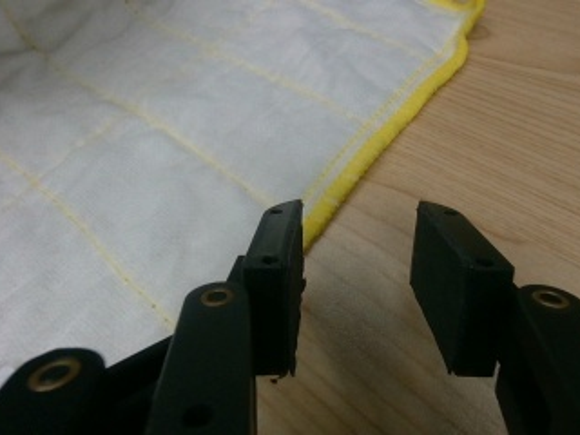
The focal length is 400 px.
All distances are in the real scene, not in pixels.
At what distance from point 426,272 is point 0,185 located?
0.153 m

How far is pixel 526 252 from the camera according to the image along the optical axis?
11.4 cm

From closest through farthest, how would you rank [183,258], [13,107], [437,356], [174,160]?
1. [437,356]
2. [183,258]
3. [174,160]
4. [13,107]

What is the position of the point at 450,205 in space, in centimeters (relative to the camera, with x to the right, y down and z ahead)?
(5.3, -0.4, 12.6)

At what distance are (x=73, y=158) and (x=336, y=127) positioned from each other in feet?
0.328

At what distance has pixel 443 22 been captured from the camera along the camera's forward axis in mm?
170

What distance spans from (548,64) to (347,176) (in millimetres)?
104

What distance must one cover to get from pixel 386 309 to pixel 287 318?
0.047 meters

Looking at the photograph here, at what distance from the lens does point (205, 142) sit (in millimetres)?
151

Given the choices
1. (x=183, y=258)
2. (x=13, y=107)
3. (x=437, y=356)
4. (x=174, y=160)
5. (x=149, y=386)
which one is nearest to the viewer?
(x=149, y=386)

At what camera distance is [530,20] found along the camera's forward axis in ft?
0.561

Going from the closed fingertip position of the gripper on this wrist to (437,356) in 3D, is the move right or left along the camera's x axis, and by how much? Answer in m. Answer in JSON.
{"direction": "right", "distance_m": 0.022}

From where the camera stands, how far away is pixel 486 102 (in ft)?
0.484

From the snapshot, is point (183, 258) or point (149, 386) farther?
point (183, 258)

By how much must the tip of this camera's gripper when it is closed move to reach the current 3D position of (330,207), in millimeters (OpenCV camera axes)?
(-4, -10, 17)

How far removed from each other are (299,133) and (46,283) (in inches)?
3.81

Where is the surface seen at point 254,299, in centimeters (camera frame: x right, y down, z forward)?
(-0.6, 1.5, 7.3)

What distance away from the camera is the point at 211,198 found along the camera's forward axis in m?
0.137

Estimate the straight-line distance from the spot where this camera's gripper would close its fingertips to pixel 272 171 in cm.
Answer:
4.3

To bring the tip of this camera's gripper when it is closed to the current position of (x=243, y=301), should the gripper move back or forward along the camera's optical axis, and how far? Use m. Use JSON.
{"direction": "back", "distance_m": 0.043}

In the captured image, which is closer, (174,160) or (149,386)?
(149,386)

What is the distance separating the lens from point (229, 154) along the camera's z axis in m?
0.146

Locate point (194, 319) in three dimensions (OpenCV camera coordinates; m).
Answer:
(-0.015, 0.016, 0.064)

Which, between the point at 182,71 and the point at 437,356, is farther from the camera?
the point at 182,71

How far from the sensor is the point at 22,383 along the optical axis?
5.6 centimetres

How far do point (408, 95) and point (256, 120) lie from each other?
2.36 inches

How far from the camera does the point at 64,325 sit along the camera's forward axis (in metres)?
0.119
